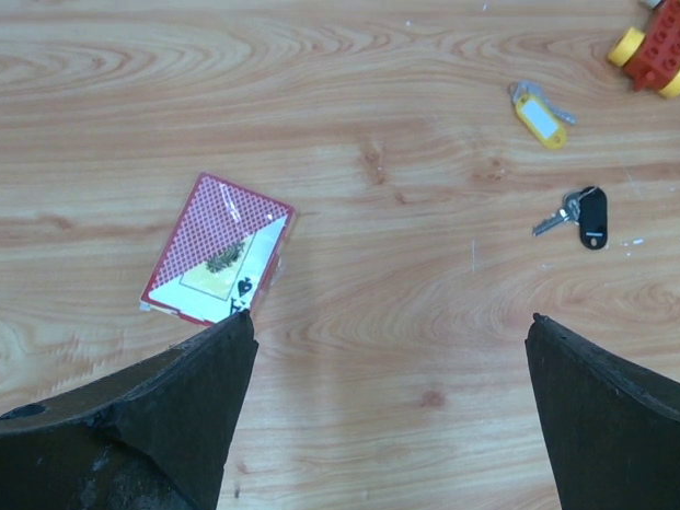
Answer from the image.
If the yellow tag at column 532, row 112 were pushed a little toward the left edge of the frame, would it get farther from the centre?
no
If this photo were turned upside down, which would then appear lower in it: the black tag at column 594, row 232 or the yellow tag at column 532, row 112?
the yellow tag
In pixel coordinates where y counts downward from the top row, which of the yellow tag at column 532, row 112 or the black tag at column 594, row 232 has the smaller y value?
the yellow tag
